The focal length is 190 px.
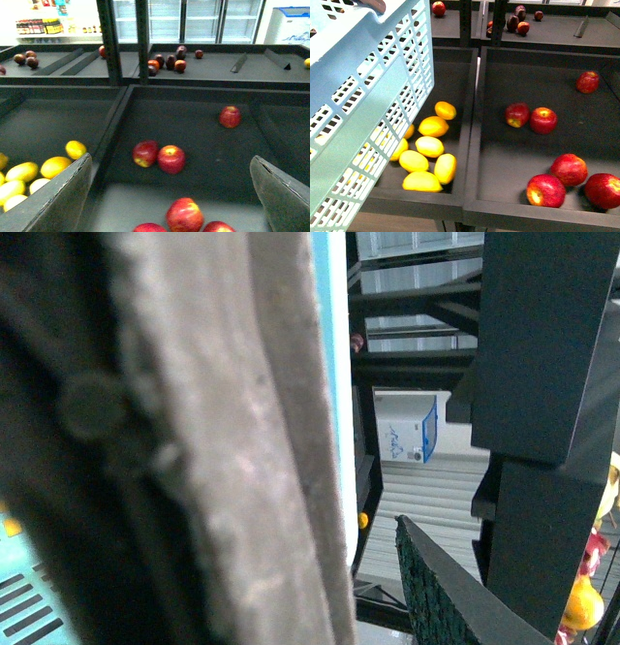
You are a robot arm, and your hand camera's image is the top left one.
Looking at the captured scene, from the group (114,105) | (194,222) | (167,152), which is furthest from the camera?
(114,105)

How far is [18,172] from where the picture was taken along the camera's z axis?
1.825ft

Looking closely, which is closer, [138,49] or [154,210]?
[154,210]

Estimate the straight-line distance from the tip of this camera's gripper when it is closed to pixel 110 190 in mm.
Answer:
508

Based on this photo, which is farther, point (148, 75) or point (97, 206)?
point (148, 75)

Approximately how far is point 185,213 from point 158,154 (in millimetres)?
214

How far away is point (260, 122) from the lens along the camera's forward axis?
784 millimetres

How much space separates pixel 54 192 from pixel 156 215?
476 millimetres

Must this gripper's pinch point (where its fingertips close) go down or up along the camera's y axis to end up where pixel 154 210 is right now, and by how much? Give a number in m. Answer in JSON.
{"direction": "down", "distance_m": 0.220}

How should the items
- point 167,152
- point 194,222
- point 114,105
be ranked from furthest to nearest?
1. point 114,105
2. point 167,152
3. point 194,222

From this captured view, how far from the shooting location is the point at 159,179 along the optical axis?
1.913 feet

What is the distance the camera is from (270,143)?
0.692 metres

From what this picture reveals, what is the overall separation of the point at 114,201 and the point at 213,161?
1.113 ft

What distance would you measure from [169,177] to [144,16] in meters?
0.642

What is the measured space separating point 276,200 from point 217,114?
0.823 metres

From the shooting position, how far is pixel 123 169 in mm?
615

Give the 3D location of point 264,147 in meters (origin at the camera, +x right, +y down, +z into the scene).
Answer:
(0.395, 0.106, 0.693)

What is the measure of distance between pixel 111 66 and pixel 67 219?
2.967 feet

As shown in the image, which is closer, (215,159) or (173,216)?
(173,216)

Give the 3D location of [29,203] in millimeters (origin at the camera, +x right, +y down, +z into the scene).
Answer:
(-43, 29, 65)

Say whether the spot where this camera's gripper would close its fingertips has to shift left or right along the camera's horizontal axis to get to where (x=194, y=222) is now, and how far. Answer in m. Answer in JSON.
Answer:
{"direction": "right", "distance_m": 0.078}

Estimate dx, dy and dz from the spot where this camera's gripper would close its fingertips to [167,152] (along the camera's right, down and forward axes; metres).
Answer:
(0.029, 0.082, 0.487)

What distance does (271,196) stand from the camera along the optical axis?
0.084m

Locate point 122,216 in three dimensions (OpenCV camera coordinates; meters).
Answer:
(-0.085, 0.251, 0.491)

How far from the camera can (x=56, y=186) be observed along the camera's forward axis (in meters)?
0.073

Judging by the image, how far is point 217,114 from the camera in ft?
2.855

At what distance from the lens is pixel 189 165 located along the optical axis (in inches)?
24.79
